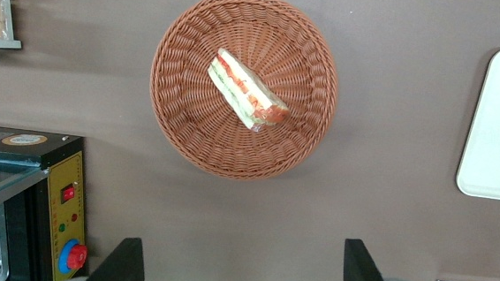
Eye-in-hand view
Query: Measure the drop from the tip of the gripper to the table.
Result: 441mm
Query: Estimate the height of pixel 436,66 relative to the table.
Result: 0mm
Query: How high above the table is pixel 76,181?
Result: 37mm
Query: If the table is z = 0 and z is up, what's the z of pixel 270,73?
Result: 15mm
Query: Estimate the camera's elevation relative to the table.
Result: 587mm
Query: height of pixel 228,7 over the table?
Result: 42mm
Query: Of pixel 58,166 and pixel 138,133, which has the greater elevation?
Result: Pixel 58,166
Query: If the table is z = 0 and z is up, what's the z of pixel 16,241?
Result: 142mm
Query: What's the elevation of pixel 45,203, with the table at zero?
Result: 118mm
